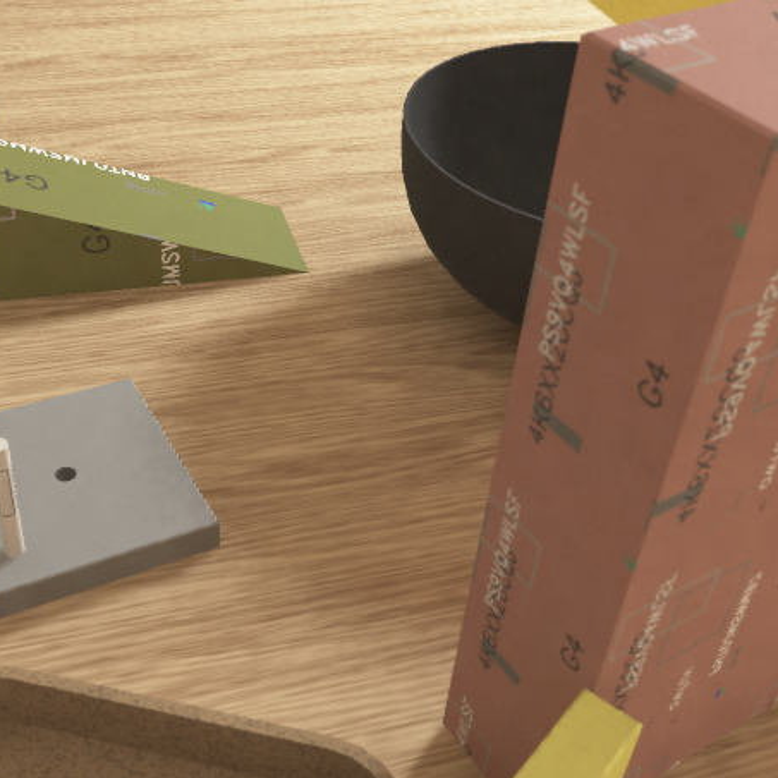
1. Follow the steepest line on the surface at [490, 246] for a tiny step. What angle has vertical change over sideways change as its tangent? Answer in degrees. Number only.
83
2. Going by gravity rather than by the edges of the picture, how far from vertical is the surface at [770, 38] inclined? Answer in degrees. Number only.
90
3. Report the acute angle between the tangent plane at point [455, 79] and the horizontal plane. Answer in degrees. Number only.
87
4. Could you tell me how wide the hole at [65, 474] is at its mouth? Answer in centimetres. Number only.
0.6
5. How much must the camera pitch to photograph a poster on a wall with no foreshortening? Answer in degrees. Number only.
38
